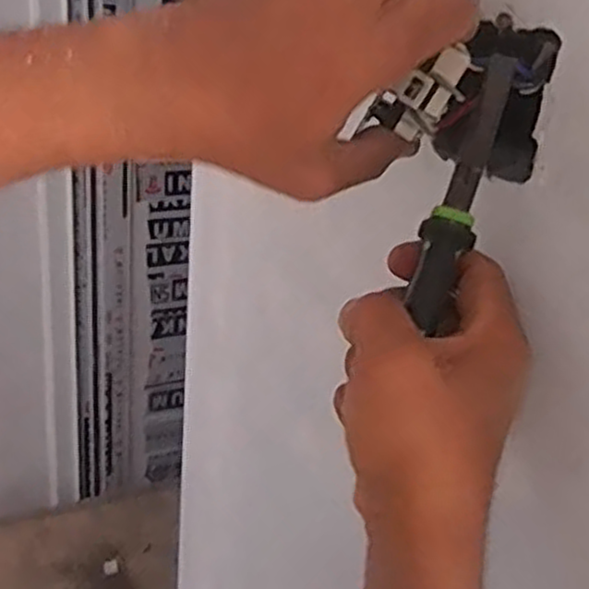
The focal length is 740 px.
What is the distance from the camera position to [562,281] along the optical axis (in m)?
0.309

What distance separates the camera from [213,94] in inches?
10.60

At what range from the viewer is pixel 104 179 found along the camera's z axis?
1263mm

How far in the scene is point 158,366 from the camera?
1.455 metres

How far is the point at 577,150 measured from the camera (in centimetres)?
30.1

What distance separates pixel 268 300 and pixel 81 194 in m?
0.820

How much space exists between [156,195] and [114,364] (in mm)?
335

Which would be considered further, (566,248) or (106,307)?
(106,307)

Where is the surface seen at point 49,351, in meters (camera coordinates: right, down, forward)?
(-0.460, 0.106, 1.381)

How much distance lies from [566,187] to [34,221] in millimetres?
1199

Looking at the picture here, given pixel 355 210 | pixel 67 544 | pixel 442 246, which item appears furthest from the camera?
pixel 67 544

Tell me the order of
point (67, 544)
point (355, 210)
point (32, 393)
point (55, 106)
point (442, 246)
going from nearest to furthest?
point (55, 106) < point (442, 246) < point (355, 210) < point (67, 544) < point (32, 393)

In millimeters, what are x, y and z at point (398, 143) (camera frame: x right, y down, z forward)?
(45, -66, 325)

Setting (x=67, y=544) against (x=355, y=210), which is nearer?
(x=355, y=210)

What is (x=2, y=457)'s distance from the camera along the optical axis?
1472mm

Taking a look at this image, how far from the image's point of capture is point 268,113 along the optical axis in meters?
0.269

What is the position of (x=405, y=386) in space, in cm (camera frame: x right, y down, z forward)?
(4.0, 3.3, 27.4)

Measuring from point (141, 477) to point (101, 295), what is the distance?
39.7 cm

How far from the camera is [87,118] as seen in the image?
10.52 inches

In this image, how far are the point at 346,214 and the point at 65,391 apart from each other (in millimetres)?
1032

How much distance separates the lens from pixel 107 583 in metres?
1.183

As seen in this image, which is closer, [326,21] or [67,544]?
[326,21]

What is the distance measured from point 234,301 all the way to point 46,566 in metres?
0.832
